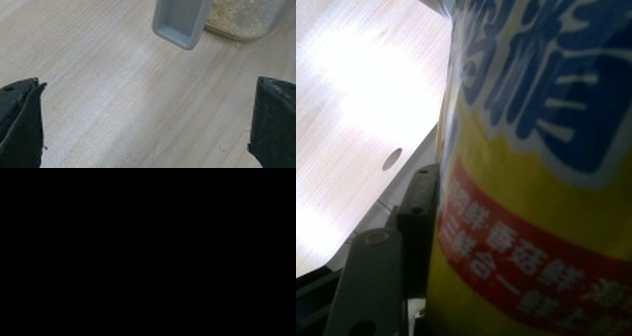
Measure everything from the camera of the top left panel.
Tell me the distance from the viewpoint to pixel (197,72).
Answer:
0.174 metres
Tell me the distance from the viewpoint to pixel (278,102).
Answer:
0.090 metres
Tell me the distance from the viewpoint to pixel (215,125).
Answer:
0.158 metres
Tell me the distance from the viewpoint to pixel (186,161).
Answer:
0.147 metres
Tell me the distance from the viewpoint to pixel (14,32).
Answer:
0.176 metres
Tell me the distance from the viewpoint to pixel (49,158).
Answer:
0.141 metres
